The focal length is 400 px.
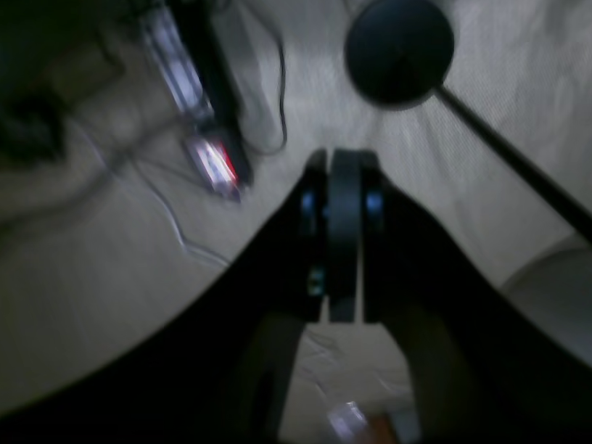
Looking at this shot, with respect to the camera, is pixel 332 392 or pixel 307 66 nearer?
pixel 307 66

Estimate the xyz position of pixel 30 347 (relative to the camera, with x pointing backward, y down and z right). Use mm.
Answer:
(-1168, 331, -698)

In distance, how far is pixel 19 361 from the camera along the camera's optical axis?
3.925 feet

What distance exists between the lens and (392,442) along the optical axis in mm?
1371

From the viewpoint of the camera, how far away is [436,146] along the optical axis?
0.875 m

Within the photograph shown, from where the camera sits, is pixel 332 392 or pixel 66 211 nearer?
pixel 66 211

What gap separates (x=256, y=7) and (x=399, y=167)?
0.447 metres

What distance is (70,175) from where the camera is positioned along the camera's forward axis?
2.923 feet

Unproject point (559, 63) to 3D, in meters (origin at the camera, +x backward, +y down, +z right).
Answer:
(-0.769, -0.339, 0.562)

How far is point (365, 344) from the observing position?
1249mm

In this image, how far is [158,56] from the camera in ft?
2.310

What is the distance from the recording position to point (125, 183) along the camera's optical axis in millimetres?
905

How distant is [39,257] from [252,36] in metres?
0.714

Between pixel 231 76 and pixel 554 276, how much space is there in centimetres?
97.4

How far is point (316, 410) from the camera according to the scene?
56.58 inches

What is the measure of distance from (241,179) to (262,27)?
28.4 centimetres

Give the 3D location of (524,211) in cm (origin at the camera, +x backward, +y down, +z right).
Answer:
(-99.0, -2.7, 61.2)

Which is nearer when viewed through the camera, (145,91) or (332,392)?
(145,91)

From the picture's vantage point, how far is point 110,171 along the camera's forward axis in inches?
34.93

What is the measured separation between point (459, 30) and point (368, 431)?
1.344 metres

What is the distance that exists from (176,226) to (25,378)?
0.691 meters
